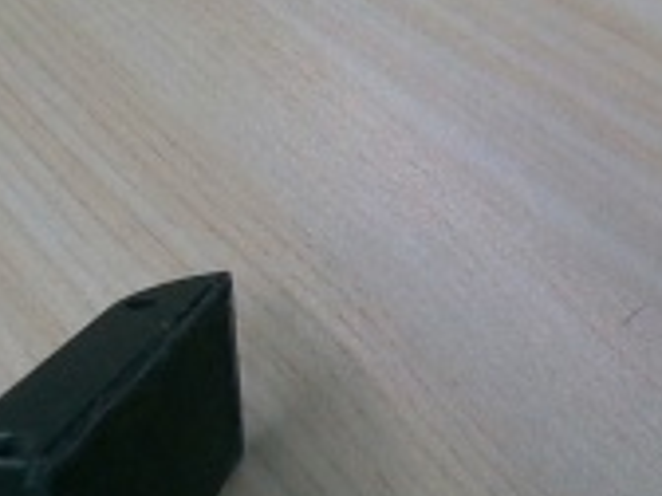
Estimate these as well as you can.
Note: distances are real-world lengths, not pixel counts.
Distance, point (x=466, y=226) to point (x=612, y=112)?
0.029 m
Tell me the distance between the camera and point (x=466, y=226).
0.116 m
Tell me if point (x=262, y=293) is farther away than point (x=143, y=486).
Yes
